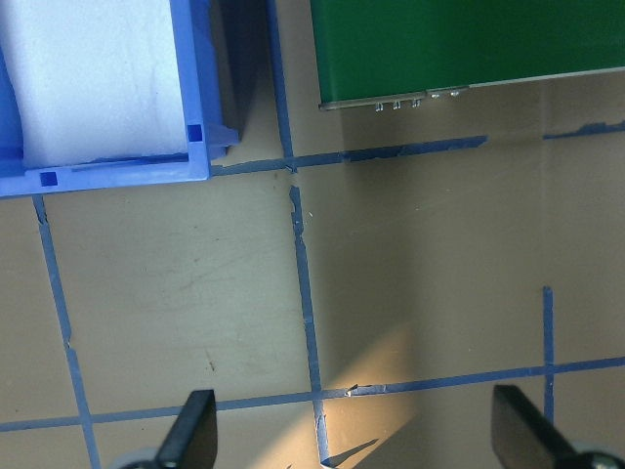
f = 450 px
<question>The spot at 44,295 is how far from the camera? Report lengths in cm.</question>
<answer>44.5 centimeters.</answer>
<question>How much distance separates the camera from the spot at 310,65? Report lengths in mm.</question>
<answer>407 millimeters.</answer>
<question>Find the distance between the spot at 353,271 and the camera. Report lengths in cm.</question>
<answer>44.5 centimeters.</answer>
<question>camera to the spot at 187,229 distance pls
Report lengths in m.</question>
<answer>0.434 meters.</answer>
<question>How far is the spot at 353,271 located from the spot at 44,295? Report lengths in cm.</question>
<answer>30.4 centimeters.</answer>
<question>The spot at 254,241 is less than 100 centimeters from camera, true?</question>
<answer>Yep.</answer>
